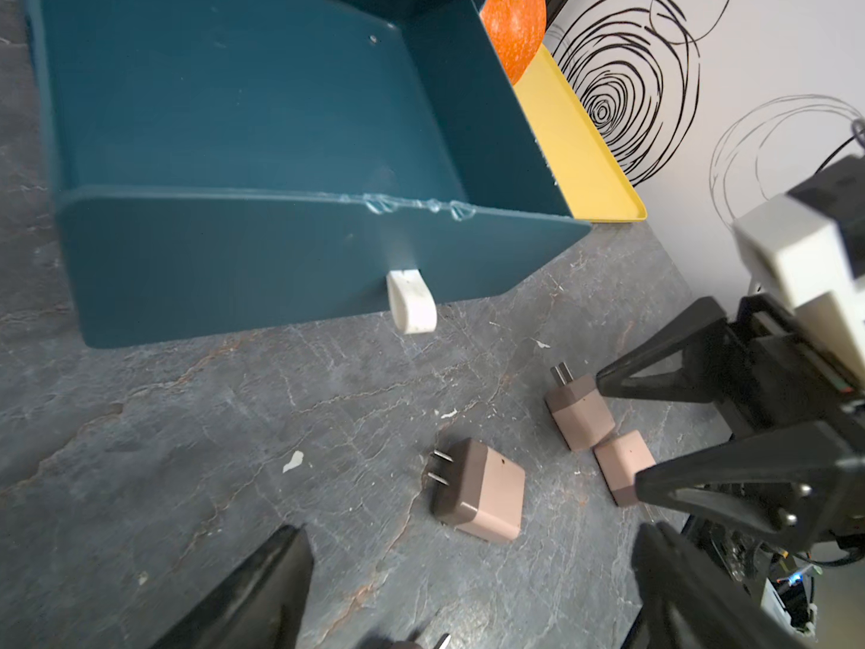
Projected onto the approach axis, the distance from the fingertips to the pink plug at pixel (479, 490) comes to 0.09 meters.
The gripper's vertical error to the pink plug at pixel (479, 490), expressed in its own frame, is 0.09 meters down.
